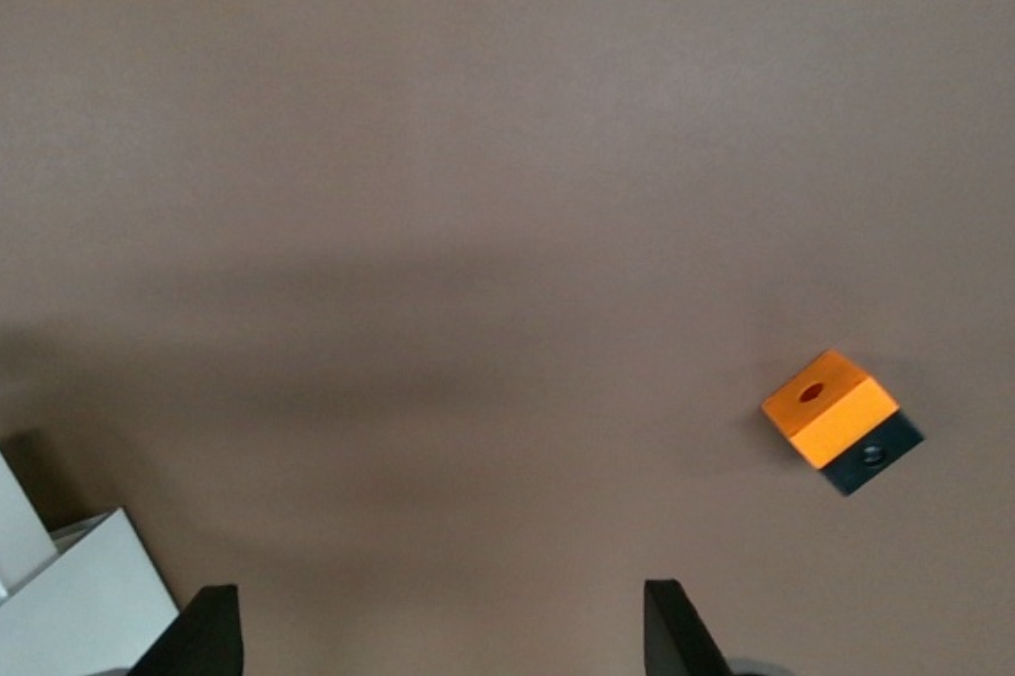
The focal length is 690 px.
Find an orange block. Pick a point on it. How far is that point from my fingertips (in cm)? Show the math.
Where the fingertips would meet: at (443, 593), depth ≈ 16.4 cm
Orange block: at (833, 401), depth ≈ 49.2 cm
Ahead = object depth - fingertip depth = 49.2 - 16.4 = 32.8 cm
Right of the fingertips ≈ 25.9 cm
Down from the fingertips ≈ -1.8 cm
Straight-line distance = √(ahead² + right² + down²) = √(32.8² + 25.9² + (-1.8)²) = 41.8 cm
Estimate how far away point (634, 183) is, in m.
0.528
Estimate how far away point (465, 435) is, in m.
0.597
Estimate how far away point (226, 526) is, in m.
0.642
